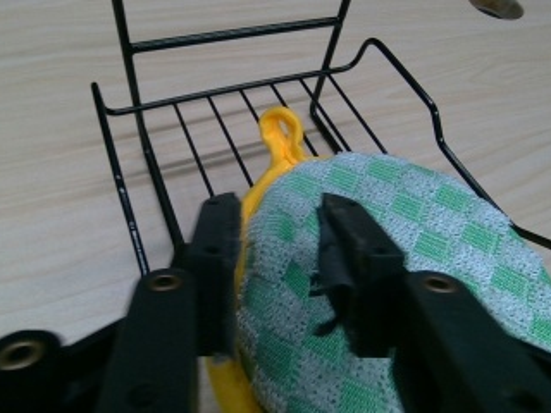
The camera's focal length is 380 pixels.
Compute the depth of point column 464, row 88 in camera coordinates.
27.4 centimeters or so.
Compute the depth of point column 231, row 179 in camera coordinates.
20.1 centimeters or so.
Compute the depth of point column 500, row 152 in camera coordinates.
24.5 centimeters or so.
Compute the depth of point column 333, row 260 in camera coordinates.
8.6 centimeters or so.
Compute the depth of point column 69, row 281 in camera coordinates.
15.9 centimeters or so.
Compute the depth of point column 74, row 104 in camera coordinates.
21.3 centimeters or so.
